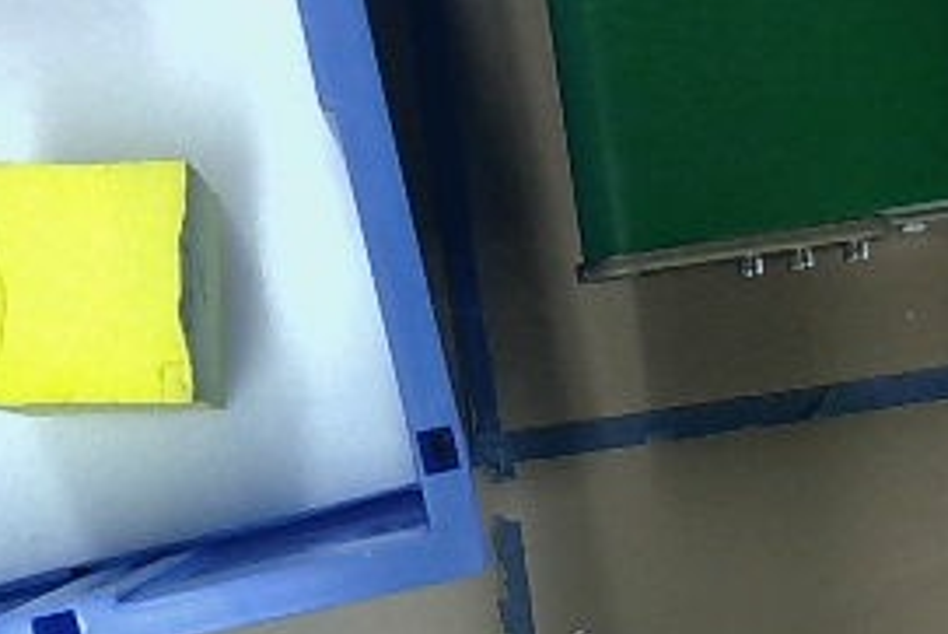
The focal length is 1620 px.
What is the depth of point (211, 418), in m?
0.496
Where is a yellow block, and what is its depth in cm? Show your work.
Location: (89, 267)
Endpoints: (84, 167), (89, 405)
Size in the image = √((89 − 84)² + (405 − 167)²) = 238 px
True size ≈ 6.3 cm
Distance from the camera = focal length × true size ÷ size in the image = 1620 × 6.3 ÷ 238 = 42.9 cm
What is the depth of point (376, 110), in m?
0.408
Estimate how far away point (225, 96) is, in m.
0.488
